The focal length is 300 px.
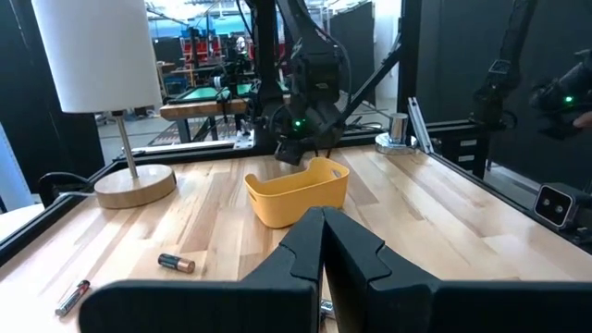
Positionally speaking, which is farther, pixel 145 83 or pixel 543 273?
pixel 145 83

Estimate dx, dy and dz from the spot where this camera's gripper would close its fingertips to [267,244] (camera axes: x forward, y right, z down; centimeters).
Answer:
(29.5, -5.2, 8.3)

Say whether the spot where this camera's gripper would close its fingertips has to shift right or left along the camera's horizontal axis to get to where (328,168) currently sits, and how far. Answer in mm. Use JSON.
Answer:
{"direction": "right", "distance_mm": 39}

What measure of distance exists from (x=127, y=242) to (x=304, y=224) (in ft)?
1.421

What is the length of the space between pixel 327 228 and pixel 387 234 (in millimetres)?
344

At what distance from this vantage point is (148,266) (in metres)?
0.378

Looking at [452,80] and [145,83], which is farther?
[452,80]

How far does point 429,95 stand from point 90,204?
7.376 feet

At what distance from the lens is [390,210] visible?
0.464m

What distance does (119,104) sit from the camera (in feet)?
1.622

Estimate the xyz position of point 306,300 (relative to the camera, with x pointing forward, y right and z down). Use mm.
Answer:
(35, 1, 15)

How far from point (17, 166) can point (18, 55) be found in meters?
0.837

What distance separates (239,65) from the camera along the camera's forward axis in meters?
1.661

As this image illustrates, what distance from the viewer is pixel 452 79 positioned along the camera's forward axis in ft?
6.526

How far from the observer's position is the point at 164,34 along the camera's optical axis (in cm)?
300.6

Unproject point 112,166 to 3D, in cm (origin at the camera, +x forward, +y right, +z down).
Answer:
(68.6, -43.0, -0.4)

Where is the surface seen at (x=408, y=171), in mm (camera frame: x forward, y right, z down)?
(593, 218, 5)

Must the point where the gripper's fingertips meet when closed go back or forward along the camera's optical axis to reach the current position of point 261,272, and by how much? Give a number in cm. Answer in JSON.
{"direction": "back", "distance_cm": 4.9}

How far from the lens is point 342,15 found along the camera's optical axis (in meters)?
3.846

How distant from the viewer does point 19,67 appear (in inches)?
86.29

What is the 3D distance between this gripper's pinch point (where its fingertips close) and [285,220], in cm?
32.3

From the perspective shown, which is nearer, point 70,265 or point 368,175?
point 70,265

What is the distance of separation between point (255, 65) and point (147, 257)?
0.465 m

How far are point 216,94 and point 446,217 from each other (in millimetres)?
1559

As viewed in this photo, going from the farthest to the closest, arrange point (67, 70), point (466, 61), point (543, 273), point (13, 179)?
point (13, 179) > point (466, 61) > point (67, 70) > point (543, 273)

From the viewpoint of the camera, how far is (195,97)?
1.797 metres

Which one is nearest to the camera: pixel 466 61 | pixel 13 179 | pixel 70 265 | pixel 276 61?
pixel 70 265
